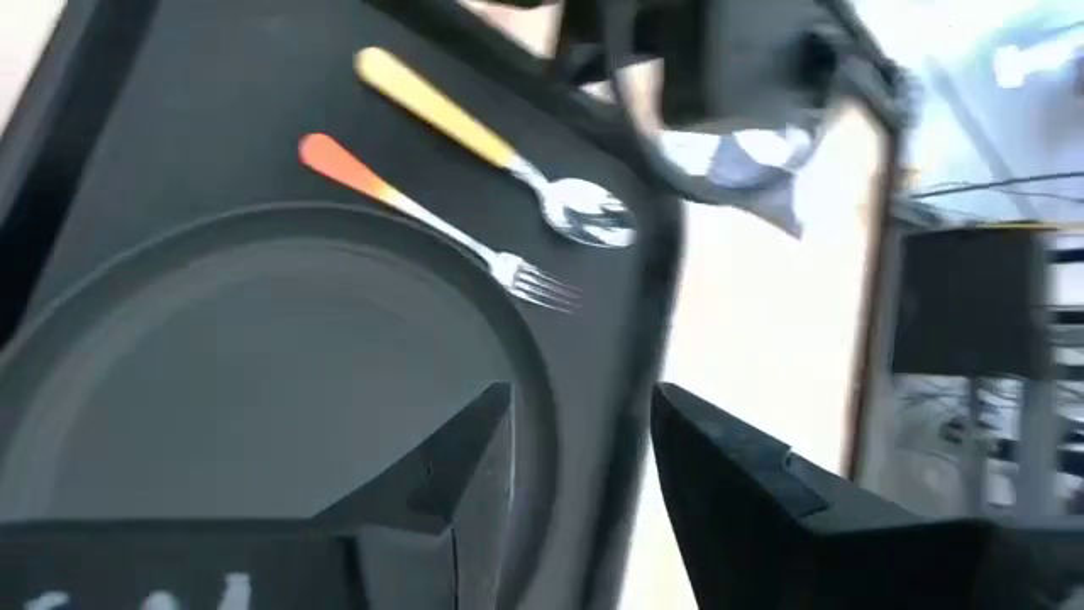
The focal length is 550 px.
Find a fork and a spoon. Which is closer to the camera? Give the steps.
Fork: at (329, 160), depth ≈ 26.8 cm
Spoon: at (585, 212), depth ≈ 36.3 cm
Compare the depths: 26.8 < 36.3
Answer: fork
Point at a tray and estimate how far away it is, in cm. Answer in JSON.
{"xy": [178, 94], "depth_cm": 23.2}
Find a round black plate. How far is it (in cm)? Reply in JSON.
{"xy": [265, 353], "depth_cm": 24.5}
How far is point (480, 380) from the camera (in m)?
0.309
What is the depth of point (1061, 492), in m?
2.133
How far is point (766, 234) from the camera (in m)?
0.503
